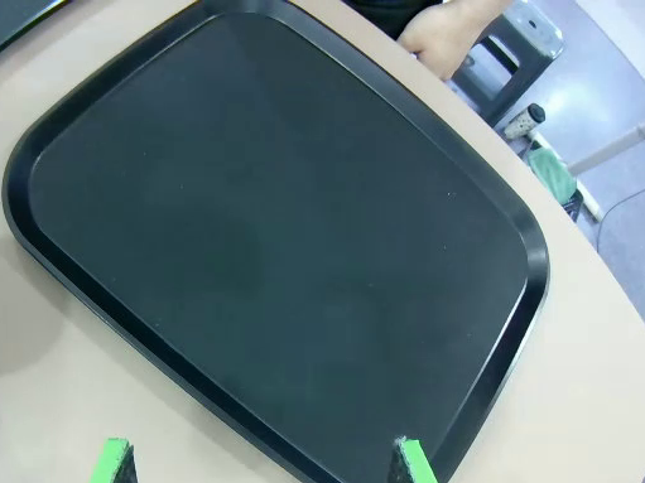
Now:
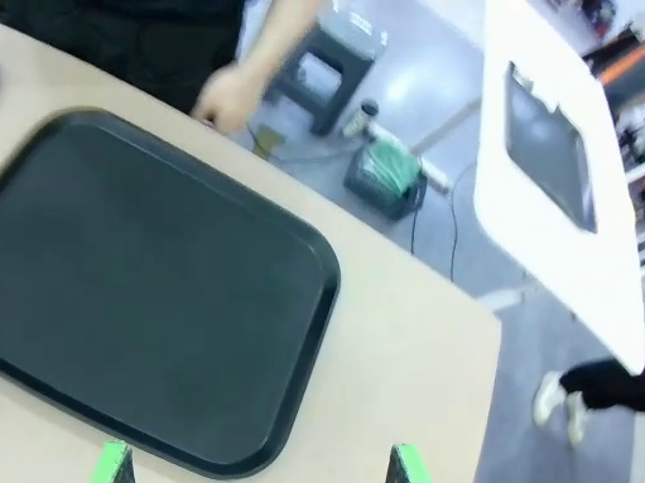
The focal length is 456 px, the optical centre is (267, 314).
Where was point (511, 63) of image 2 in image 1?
out of view
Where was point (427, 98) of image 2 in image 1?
[591, 117]
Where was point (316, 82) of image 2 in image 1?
[484, 72]
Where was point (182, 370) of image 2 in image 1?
[339, 349]
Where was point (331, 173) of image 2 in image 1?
hidden
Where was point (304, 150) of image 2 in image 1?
hidden
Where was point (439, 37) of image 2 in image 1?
[607, 58]
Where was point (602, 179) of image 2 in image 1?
out of view
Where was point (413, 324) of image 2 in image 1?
[603, 357]
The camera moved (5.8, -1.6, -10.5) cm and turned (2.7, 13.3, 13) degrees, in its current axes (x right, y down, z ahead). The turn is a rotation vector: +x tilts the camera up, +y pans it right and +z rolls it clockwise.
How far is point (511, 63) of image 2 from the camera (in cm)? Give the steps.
Same point in image 1: out of view, so can't triangulate
Depth ≈ 83.2 cm
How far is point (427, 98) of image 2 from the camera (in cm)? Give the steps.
Same point in image 1: (591, 117)
Lens distortion: too large to triangulate
Depth ≈ 202.5 cm
